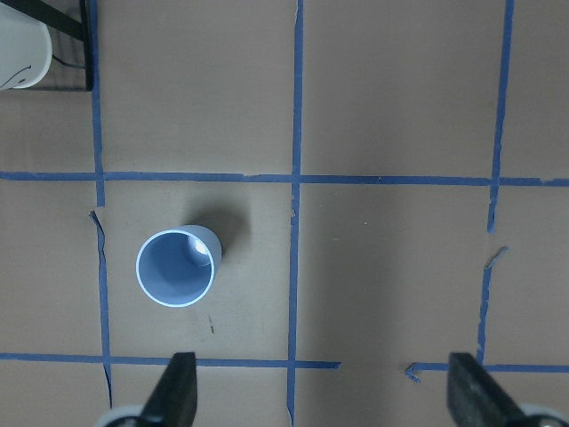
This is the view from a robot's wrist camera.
Along the tool's pointing axis, how far past the tip is the cup at [179, 261]? A rough figure will do.
Answer:
34 centimeters.
Which side would I find the cup at [179, 261] on relative to my fingers, left or right?
Answer:
Left.
